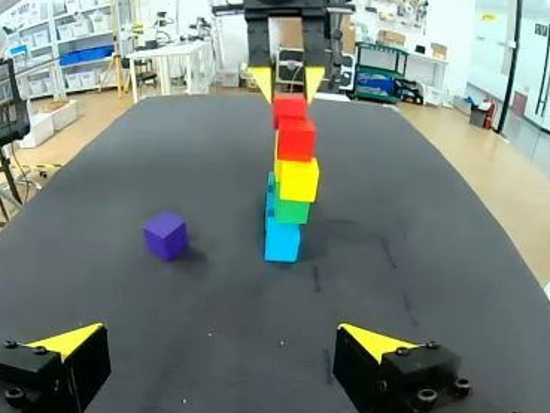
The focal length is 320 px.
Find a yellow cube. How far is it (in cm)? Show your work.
Location: (298, 178)
Edge pixels: (278, 181), (318, 180)
Apparent size = √((318 − 278)² + (181 − 180)²) = 40 px
Actual size ≈ 3.4 cm
Depth = focal length × actual size / apparent size = 320 × 3.4 / 40 = 27.2 cm
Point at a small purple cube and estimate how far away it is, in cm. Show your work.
Location: (166, 233)
Edge pixels: (166, 212), (166, 260)
Apparent size = 260 − 212 = 48 px
Actual size ≈ 4.6 cm
Depth = focal length × actual size / apparent size = 320 × 4.6 / 48 = 30.7 cm
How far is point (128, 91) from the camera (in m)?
3.900
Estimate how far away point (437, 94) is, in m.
3.827
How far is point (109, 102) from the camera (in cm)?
363.0
